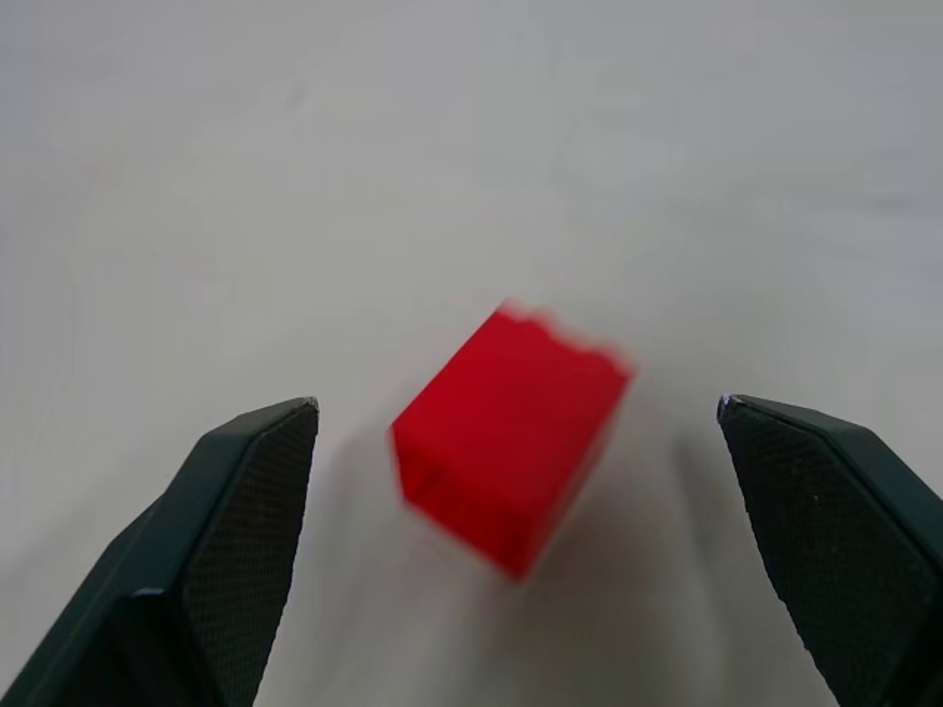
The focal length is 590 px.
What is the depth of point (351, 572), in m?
0.11
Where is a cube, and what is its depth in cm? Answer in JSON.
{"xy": [509, 436], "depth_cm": 9.6}
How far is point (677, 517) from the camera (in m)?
0.11
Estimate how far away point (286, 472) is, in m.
0.08
